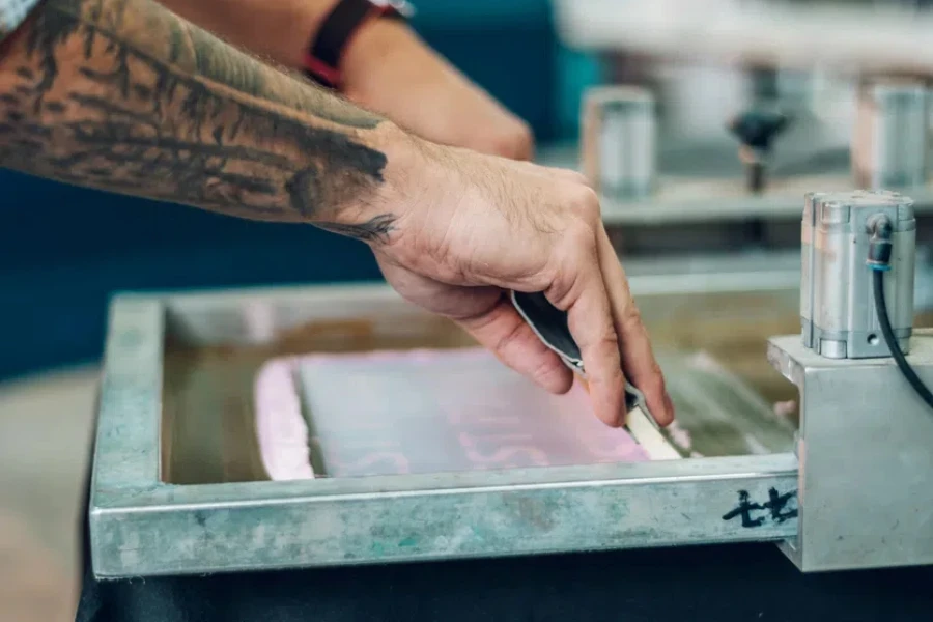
**Question:** Grasp planning: width of the metal cylinder in background located at (620,141) (m)? No need to be exact. Leave out the unit.
**Answer:** 0.06

**Question:** depth from camera for the metal cylinder in background located at (620,141)
In m, please. No need to be exact. Leave out the unit.
**Answer:** 1.43

**Question:** What depth does the camera see the screen printing frame located at (379,503) at (m)? No need to be exact. Leave out the unit.
**Answer:** 0.82

**Question:** Need to know how long the metal cylinder in background located at (620,141) is before moving on. In m, please. No need to be exact. Leave out the unit.
**Answer:** 0.09

